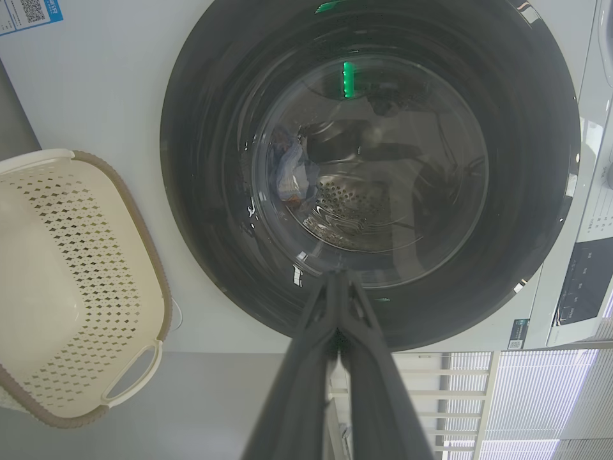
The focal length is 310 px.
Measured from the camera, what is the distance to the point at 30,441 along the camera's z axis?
435 millimetres

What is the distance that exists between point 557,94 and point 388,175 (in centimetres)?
19.9

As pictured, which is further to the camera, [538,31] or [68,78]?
[68,78]

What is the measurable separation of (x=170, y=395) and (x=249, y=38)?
726 millimetres

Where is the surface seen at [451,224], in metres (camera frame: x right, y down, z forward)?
(0.193, -0.007, 0.389)

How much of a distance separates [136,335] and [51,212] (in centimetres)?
21.5

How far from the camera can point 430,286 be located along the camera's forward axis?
1.356 feet

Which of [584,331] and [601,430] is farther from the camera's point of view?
[601,430]

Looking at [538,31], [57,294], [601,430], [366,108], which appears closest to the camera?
[538,31]

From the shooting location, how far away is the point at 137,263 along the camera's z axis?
508 millimetres

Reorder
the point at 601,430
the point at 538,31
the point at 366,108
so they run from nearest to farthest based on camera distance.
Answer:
1. the point at 538,31
2. the point at 366,108
3. the point at 601,430

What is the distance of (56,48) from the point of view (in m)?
0.409

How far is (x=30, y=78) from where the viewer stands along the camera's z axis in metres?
0.434

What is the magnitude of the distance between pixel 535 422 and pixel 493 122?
36.83 inches

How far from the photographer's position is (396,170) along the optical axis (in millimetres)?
396

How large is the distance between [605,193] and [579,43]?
0.188 m

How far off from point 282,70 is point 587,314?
56.6 cm

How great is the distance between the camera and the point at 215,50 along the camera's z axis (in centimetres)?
34.2

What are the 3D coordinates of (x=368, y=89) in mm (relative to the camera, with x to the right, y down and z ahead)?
(73, -164, 361)

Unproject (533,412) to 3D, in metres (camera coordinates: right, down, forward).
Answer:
(0.644, 0.521, 0.763)

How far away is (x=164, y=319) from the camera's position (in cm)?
51.6

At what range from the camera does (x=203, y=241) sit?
1.418 feet

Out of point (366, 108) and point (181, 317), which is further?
point (181, 317)
